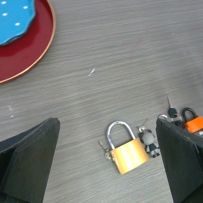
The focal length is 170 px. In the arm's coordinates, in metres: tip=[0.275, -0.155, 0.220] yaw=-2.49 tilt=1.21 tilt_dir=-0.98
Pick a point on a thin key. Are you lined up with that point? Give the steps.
Thin key: at (105, 148)
Where the gripper would land if lowered straight down: (93, 143)
Gap right in the picture: about 0.025 m
Gap up in the picture: about -0.012 m
Picture right, in the arm's axes = (cos(yaw), sin(yaw)) = (cos(-2.49), sin(-2.49)) = (-0.795, -0.606)
Picture up, in the arm's axes = (-sin(yaw), cos(yaw)) = (0.606, -0.795)
Move = gap right * picture right + gap up * picture up = 0.025 * (-0.795, -0.606) + (-0.012) * (0.606, -0.795) = (-0.027, -0.006) m
Target = tip + move = (0.275, -0.155) + (-0.027, -0.006) = (0.248, -0.161) m
Length of the move = sqrt((-0.027)^2 + (-0.006)^2) = 0.028 m
Lined up (within 0.02 m)? 0.028 >= 0.02, so no
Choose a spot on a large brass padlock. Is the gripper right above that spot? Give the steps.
Large brass padlock: at (130, 153)
Where the gripper would land if lowered straight down: (93, 143)
Gap right in the picture: about 0.072 m
Gap up in the picture: about -0.021 m
Picture right, in the arm's axes = (cos(yaw), sin(yaw)) = (cos(-2.49), sin(-2.49)) = (-0.795, -0.606)
Picture up, in the arm's axes = (-sin(yaw), cos(yaw)) = (0.606, -0.795)
Move = gap right * picture right + gap up * picture up = 0.072 * (-0.795, -0.606) + (-0.021) * (0.606, -0.795) = (-0.070, -0.027) m
Target = tip + move = (0.275, -0.155) + (-0.070, -0.027) = (0.205, -0.182) m
Length of the move = sqrt((-0.070)^2 + (-0.027)^2) = 0.075 m
Lined up (within 0.02 m)? 0.075 >= 0.02, so no
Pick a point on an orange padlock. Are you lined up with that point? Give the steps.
Orange padlock: at (196, 124)
Where the gripper would land if lowered straight down: (93, 143)
Gap right in the picture: about 0.226 m
Gap up in the picture: about 0.040 m
Picture right, in the arm's axes = (cos(yaw), sin(yaw)) = (cos(-2.49), sin(-2.49)) = (-0.795, -0.606)
Picture up, in the arm's axes = (-sin(yaw), cos(yaw)) = (0.606, -0.795)
Move = gap right * picture right + gap up * picture up = 0.226 * (-0.795, -0.606) + 0.040 * (0.606, -0.795) = (-0.155, -0.169) m
Target = tip + move = (0.275, -0.155) + (-0.155, -0.169) = (0.120, -0.324) m
Length of the move = sqrt((-0.155)^2 + (-0.169)^2) = 0.229 m
Lined up (within 0.02 m)? 0.229 >= 0.02, so no
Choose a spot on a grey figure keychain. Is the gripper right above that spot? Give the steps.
Grey figure keychain: at (150, 141)
Where the gripper would land if lowered straight down: (93, 143)
Gap right in the picture: about 0.116 m
Gap up in the picture: about 0.002 m
Picture right, in the arm's axes = (cos(yaw), sin(yaw)) = (cos(-2.49), sin(-2.49)) = (-0.795, -0.606)
Picture up, in the arm's axes = (-sin(yaw), cos(yaw)) = (0.606, -0.795)
Move = gap right * picture right + gap up * picture up = 0.116 * (-0.795, -0.606) + 0.002 * (0.606, -0.795) = (-0.091, -0.072) m
Target = tip + move = (0.275, -0.155) + (-0.091, -0.072) = (0.184, -0.227) m
Length of the move = sqrt((-0.091)^2 + (-0.072)^2) = 0.116 m
Lined up (within 0.02 m)? 0.116 >= 0.02, so no
